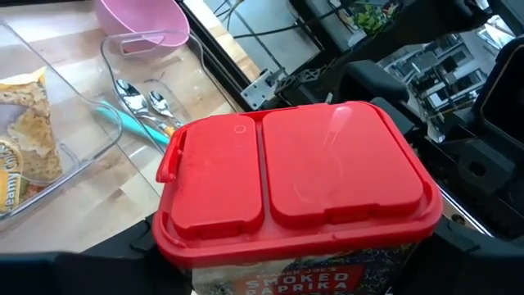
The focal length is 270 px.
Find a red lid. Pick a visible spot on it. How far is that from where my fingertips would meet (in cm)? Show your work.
Where the fingertips would meet: pixel (288, 196), depth ≈ 11.0 cm
Red lid: pixel (299, 181), depth ≈ 6.2 cm
Ahead = object depth − fingertip depth = 6.2 − 11.0 = -4.8 cm
Right of the fingertips ≈ -0.2 cm
Down from the fingertips ≈ -1.2 cm
Total distance = √(ahead² + right² + down²) = √((-4.8)² + (-0.2)² + (-1.2)²) = 5.0 cm
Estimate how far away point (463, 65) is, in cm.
325.4
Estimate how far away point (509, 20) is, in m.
0.249
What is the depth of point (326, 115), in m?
0.076
